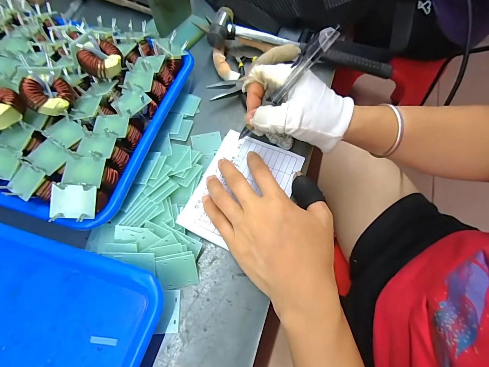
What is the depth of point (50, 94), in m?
0.242
